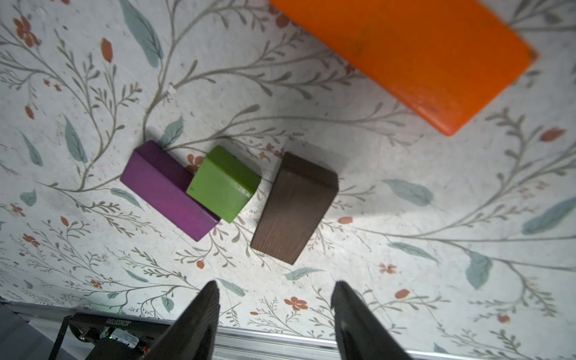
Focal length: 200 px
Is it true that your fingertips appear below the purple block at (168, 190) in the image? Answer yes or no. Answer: yes
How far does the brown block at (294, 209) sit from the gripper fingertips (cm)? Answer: ~3.7 centimeters
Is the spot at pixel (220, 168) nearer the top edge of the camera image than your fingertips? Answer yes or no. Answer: yes
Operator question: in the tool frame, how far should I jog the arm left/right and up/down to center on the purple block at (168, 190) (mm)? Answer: 65 millimeters left, then 29 millimeters up
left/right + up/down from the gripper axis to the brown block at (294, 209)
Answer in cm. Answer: 0.7 centimeters right, then 2.7 centimeters up
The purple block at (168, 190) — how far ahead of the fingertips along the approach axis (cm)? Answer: ~3.7 centimeters
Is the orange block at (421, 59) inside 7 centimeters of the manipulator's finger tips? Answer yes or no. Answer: no
